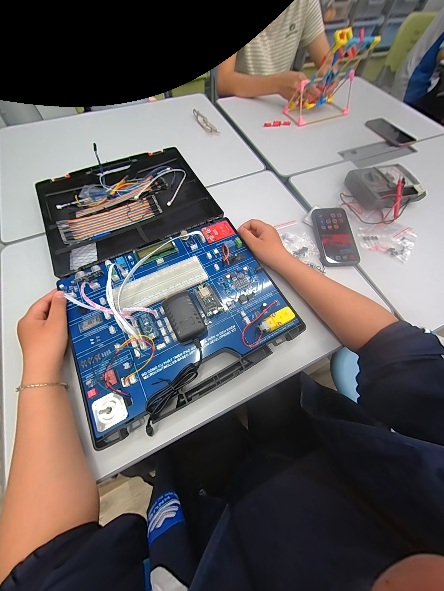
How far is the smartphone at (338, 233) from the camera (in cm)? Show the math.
Edges: (326, 208), (341, 267)
Actual span parallel to the image plane ≈ 14.2 cm
Span in the image = √((341 − 326)² + (267 − 208)²) = 61 px
Focal length ≈ 190 px
Depth = focal length × actual span / span in the image = 190 × 14.2 / 61 = 44.2 cm
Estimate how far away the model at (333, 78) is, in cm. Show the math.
Edges: (363, 29), (298, 126)
Actual span parallel to the image plane ≈ 37.3 cm
Span in the image = √((363 − 298)² + (126 − 29)²) = 117 px
Depth = focal length × actual span / span in the image = 190 × 37.3 / 117 = 60.6 cm
